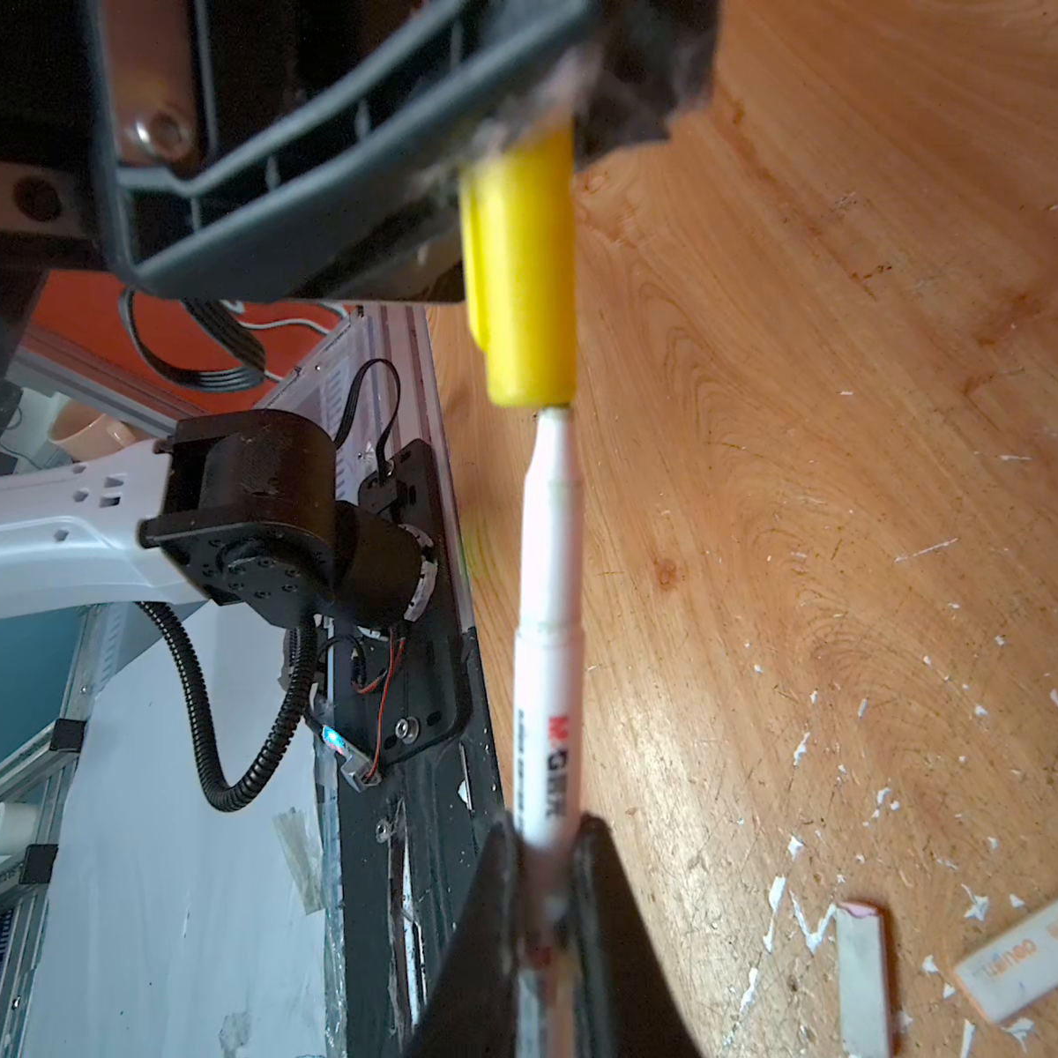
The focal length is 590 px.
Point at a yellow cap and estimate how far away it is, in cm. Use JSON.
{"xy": [517, 189], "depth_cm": 6.3}
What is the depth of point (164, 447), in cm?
28.5
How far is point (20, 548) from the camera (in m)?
0.252
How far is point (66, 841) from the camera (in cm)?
54.2
